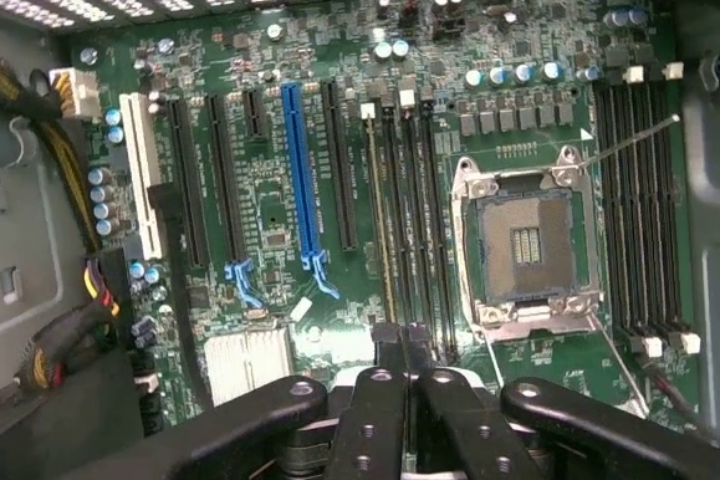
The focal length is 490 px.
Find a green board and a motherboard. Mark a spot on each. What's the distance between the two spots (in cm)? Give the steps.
Green board: pixel (225, 56), depth: about 26.1 cm
Motherboard: pixel (374, 153), depth: about 24.4 cm
Difference across the image: about 9.6 cm
Depth difference = 26.1 - 24.4 = 1.7 cm
Straight-line distance = sqrt(difference across the image^2 + depth difference^2) = sqrt(9.6^2 + 1.7^2) = 9.7 cm
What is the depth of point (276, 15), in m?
0.259
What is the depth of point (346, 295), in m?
0.270
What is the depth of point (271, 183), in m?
0.265
